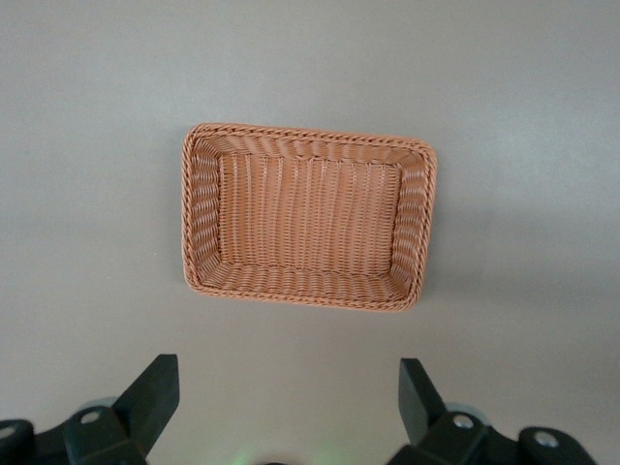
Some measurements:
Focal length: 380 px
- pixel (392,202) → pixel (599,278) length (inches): 14
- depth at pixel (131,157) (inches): 23
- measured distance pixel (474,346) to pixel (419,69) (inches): 18
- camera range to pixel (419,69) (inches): 21
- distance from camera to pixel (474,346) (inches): 24
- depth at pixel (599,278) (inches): 23
